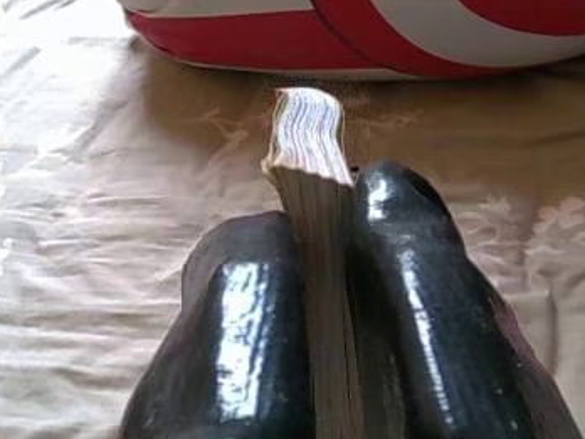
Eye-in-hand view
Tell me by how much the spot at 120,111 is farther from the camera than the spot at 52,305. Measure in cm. The spot at 120,111 is 19.1 centimeters farther back.
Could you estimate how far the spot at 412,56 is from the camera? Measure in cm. Close to 63.0 centimeters.
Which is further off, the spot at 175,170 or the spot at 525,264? That's the spot at 175,170.
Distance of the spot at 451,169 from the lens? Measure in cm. I'd estimate 60.0 centimeters.
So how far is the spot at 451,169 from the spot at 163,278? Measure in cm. Looks like 26.9 centimeters.
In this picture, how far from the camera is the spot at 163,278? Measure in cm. That's 56.1 centimeters.
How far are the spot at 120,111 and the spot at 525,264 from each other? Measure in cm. I'd say 46.3 centimeters.
